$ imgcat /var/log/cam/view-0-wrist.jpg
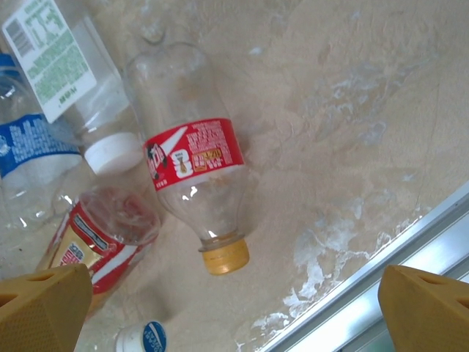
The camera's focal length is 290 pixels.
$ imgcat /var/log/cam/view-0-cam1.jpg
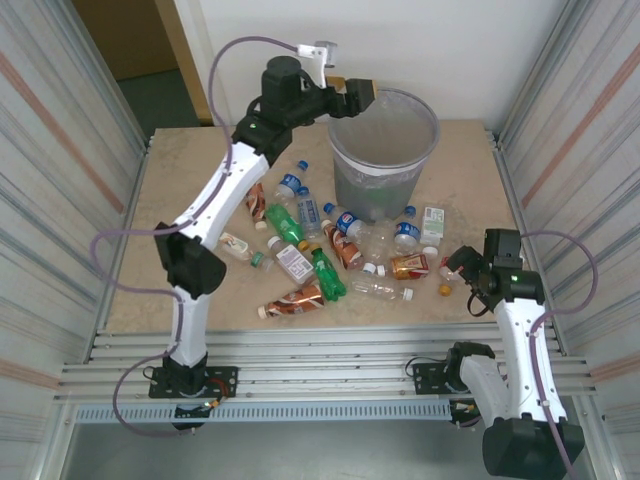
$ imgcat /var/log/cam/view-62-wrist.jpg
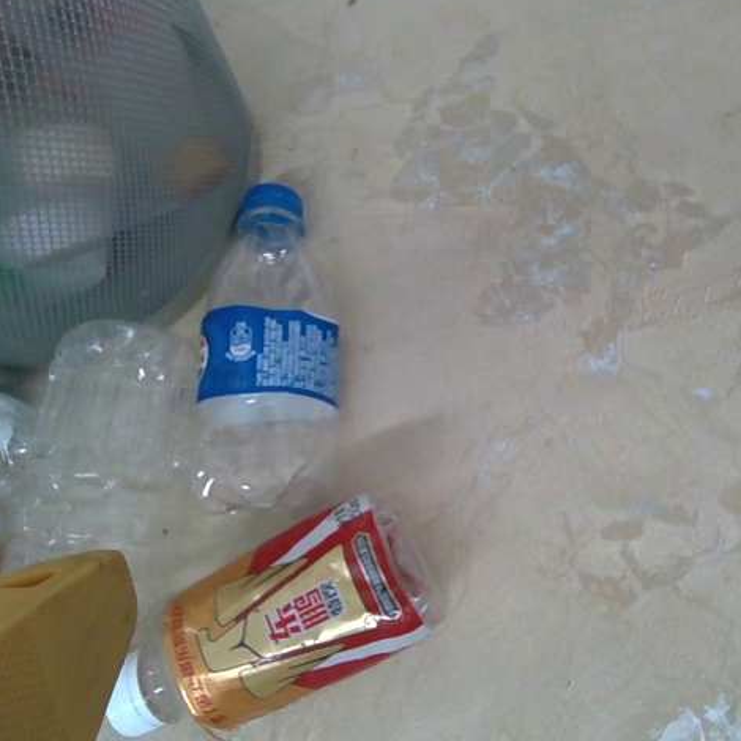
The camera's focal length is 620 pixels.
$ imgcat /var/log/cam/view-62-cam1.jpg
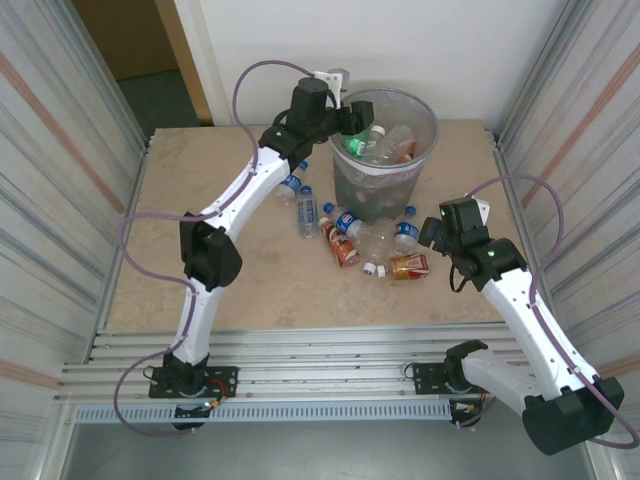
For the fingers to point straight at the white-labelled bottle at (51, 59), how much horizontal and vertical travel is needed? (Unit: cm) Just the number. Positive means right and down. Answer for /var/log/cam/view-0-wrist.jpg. -13.9, -5.3
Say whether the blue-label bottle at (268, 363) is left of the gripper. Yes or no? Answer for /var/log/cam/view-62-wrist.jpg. Yes.
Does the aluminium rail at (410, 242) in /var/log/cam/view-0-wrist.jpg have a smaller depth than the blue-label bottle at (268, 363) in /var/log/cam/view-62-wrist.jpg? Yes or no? Yes.
